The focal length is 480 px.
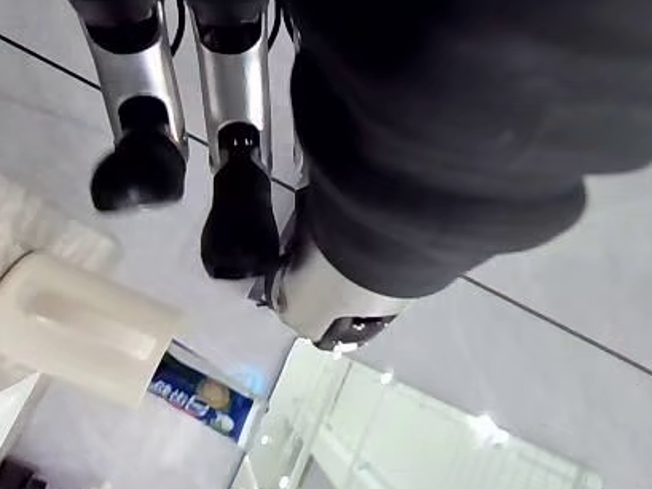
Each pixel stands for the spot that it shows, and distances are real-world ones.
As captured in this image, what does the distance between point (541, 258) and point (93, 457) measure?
0.72m

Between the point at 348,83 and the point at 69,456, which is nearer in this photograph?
the point at 348,83

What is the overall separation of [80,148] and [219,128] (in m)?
0.60

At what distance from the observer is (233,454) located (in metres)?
0.69

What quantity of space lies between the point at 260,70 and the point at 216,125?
0.068 ft

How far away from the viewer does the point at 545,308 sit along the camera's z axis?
81.2 centimetres

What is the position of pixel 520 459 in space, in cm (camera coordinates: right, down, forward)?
(30.5, 33.7, 80.8)

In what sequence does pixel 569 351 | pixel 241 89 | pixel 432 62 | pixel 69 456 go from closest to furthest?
pixel 432 62 → pixel 241 89 → pixel 69 456 → pixel 569 351

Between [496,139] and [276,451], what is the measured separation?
72.4cm

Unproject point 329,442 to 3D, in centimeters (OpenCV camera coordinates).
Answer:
(0.3, 28.9, 73.5)

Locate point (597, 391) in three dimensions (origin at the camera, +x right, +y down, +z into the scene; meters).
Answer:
(0.448, 0.241, 0.848)

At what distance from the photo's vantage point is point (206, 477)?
0.68m

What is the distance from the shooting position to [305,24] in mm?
74

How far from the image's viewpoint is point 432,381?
2.532 ft

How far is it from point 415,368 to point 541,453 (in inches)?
10.04

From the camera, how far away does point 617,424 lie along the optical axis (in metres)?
0.86

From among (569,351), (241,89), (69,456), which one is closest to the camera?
(241,89)

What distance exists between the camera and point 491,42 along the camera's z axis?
55mm

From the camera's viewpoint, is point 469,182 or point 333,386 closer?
point 469,182

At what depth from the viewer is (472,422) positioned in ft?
2.58

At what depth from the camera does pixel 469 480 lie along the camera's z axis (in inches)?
30.95

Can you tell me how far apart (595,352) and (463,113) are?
0.92 meters
